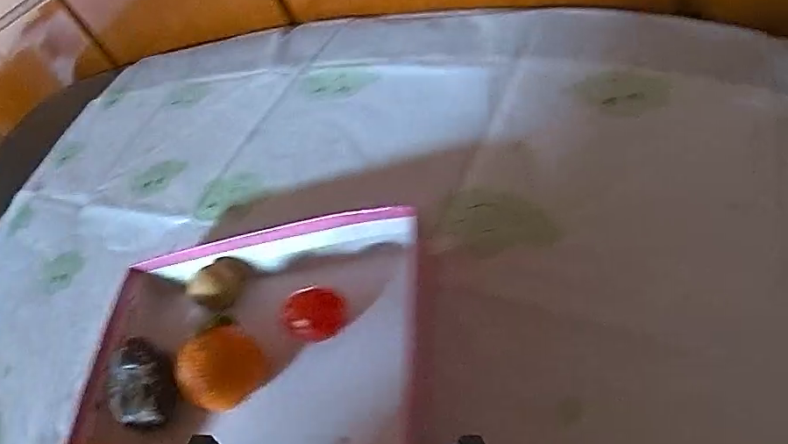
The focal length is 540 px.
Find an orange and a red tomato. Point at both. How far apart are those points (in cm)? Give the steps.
Orange: at (222, 365), depth ≈ 24.7 cm
Red tomato: at (314, 313), depth ≈ 25.1 cm
Gap in the image plane ≈ 4.9 cm
Depth gap = 25.1 - 24.7 = 0.4 cm
Distance = sqrt(gap in the image plane^2 + depth gap^2) = sqrt(4.9^2 + 0.4^2) = 4.9 cm
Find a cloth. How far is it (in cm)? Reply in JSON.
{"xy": [738, 290], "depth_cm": 19.1}
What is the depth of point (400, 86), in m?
0.357
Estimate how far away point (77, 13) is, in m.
0.653
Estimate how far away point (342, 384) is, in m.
0.247
